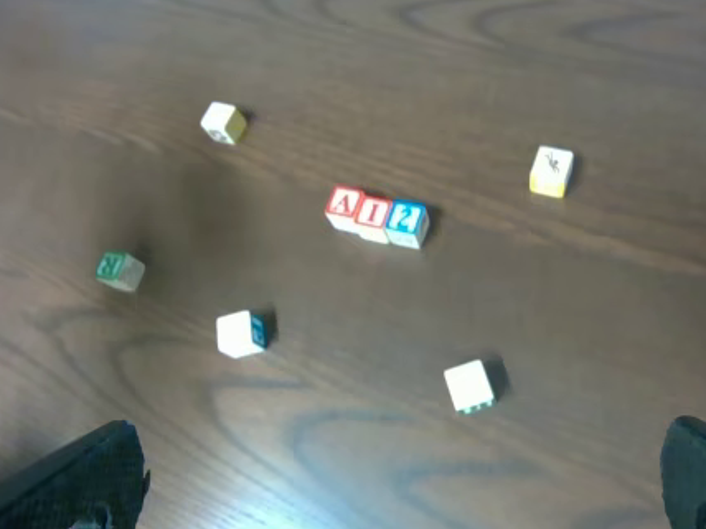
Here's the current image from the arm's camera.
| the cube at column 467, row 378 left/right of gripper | right |
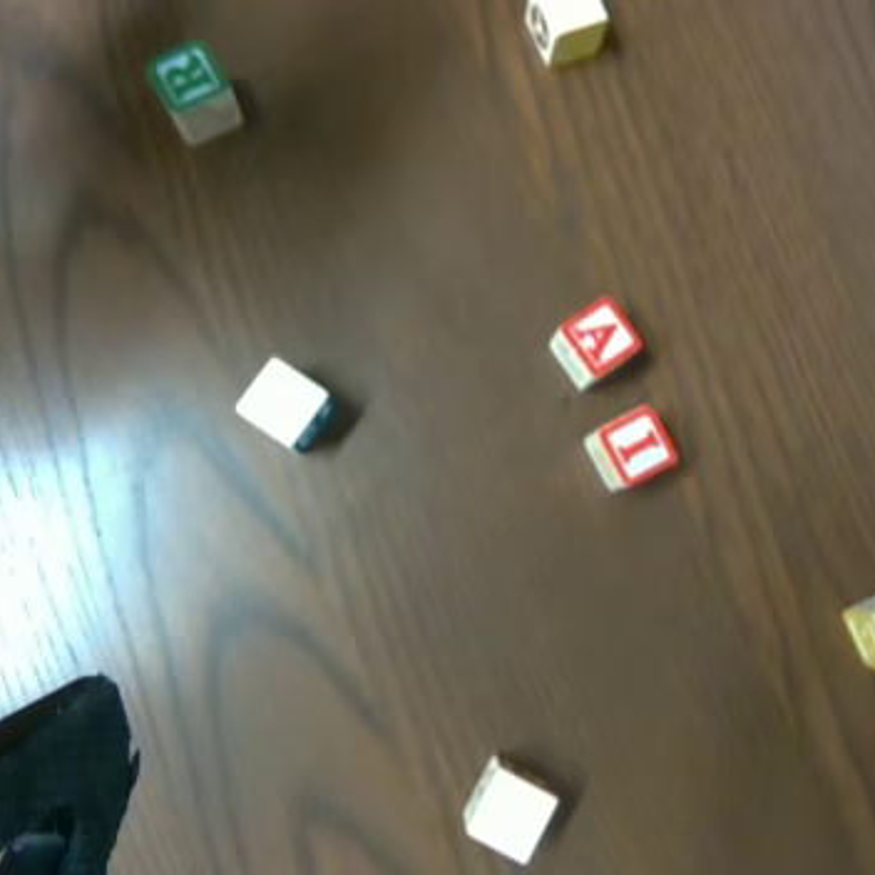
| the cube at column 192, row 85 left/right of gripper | left |
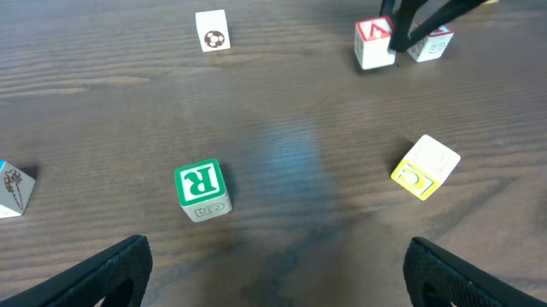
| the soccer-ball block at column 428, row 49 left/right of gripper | right |
